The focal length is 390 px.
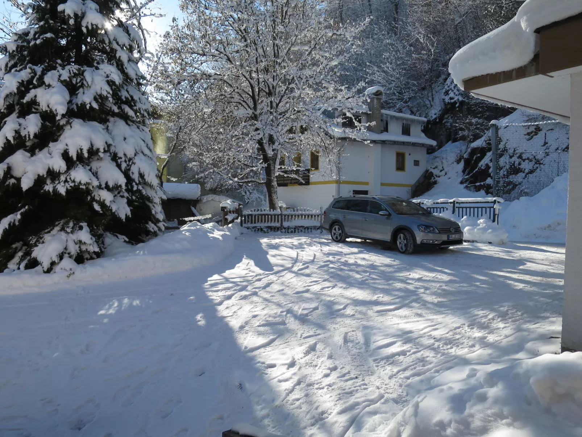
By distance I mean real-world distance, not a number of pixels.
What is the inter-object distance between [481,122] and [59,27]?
1212 inches

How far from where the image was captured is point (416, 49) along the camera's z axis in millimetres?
38156

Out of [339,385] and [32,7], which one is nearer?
[339,385]

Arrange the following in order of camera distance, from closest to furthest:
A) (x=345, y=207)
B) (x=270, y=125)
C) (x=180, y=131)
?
1. (x=345, y=207)
2. (x=270, y=125)
3. (x=180, y=131)

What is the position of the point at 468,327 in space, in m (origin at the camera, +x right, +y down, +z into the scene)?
(2.29, 1.41, 4.98)

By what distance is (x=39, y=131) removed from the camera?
842cm

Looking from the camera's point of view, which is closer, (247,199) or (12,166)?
(12,166)

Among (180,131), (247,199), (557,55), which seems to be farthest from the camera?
(247,199)

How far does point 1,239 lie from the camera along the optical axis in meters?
8.24

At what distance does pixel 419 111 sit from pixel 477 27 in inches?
342

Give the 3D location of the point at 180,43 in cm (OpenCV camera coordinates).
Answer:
(-523, -829, 1828)

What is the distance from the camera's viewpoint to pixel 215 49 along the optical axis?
1777cm

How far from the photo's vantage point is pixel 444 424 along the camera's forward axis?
2.60m

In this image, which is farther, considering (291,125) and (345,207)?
(291,125)

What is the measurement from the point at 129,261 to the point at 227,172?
2772 centimetres

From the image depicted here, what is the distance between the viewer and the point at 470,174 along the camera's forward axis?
1130 inches

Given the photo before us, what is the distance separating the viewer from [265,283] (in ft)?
26.9

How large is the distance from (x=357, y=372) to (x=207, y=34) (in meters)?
17.5

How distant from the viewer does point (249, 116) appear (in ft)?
64.3

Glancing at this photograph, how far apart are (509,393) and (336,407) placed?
1.40 metres

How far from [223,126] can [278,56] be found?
461 centimetres

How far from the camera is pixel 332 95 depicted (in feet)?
63.8

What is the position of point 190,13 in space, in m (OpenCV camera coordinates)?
(-4.92, -10.04, 18.89)
